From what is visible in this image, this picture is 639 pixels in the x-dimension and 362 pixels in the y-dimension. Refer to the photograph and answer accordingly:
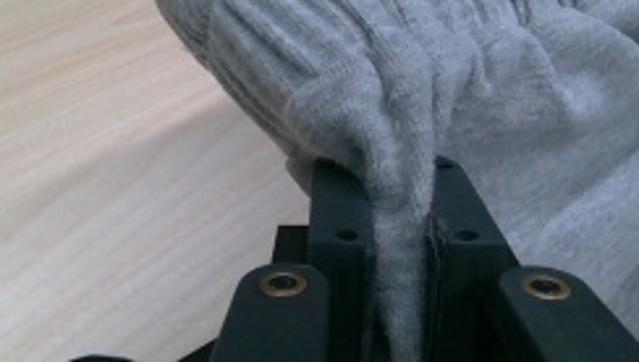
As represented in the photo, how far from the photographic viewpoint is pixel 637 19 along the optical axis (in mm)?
129

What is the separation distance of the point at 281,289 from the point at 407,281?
25 mm

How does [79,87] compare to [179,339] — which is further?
[79,87]

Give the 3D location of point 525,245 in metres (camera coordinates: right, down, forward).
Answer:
(0.043, 0.014, 0.119)

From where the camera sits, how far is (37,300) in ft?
0.591

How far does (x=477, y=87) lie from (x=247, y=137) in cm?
14.1

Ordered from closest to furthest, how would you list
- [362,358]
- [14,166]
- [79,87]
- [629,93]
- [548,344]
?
[548,344], [362,358], [629,93], [14,166], [79,87]

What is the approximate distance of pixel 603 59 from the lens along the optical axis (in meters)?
0.122

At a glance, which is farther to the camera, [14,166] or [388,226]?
[14,166]

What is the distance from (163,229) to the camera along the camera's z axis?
0.203 metres

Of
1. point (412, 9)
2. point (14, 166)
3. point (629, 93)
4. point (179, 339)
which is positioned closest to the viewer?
point (412, 9)

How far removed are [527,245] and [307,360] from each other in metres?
0.075

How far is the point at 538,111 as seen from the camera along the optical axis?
11.0 centimetres

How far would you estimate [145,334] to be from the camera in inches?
7.10

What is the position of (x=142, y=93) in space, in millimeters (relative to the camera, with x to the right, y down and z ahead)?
(-74, -37, 239)

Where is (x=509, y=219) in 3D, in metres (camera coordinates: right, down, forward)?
(0.040, 0.008, 0.118)

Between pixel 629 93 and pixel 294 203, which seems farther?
pixel 294 203

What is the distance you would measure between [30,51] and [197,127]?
0.260ft

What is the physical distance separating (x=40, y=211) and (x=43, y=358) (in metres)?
0.052

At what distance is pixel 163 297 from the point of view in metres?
0.189

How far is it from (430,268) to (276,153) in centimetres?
15.3

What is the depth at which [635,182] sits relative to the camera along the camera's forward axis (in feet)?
0.434

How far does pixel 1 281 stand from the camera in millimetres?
181
